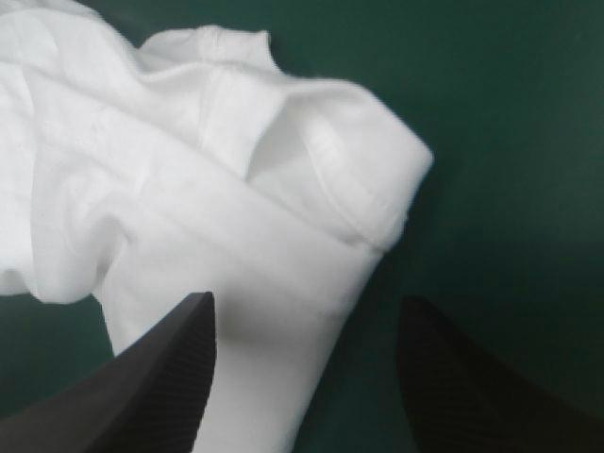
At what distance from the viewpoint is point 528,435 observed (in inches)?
2.50

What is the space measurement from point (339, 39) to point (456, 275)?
0.07 meters

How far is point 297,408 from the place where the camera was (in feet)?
0.50

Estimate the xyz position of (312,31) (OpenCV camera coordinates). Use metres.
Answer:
(0.004, -0.053, 0.144)

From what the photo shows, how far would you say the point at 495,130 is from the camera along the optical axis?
0.369 feet

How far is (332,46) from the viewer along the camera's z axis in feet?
0.46

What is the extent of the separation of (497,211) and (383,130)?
36 mm

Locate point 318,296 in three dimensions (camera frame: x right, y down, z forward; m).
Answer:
(0.005, 0.027, 0.139)

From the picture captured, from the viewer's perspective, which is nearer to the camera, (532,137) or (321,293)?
(532,137)

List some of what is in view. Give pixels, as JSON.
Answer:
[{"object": "T-shirt", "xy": [236, 208]}]

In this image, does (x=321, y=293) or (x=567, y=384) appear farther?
(x=321, y=293)

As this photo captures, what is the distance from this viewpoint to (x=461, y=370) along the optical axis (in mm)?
83

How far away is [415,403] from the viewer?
0.346 ft

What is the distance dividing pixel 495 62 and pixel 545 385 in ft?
0.26

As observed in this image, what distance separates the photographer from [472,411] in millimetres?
75

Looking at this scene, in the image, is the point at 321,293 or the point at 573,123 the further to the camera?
the point at 321,293

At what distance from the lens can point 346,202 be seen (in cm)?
13.3

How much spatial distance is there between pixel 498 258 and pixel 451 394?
43 millimetres
